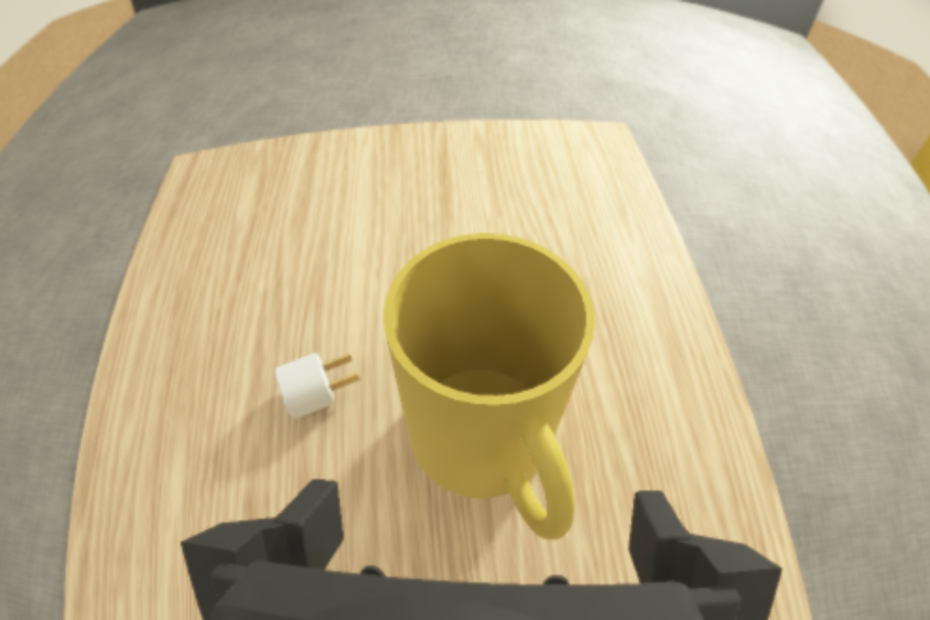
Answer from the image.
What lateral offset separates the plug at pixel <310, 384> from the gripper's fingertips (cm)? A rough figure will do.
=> 9 cm left
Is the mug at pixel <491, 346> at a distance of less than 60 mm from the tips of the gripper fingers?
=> No
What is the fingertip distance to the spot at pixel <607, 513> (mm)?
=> 123 mm
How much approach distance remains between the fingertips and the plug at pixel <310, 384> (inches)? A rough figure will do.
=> 4 in
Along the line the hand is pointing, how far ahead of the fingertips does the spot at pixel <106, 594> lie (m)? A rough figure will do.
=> 0.03 m
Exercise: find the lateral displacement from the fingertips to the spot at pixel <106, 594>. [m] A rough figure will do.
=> 0.21 m left
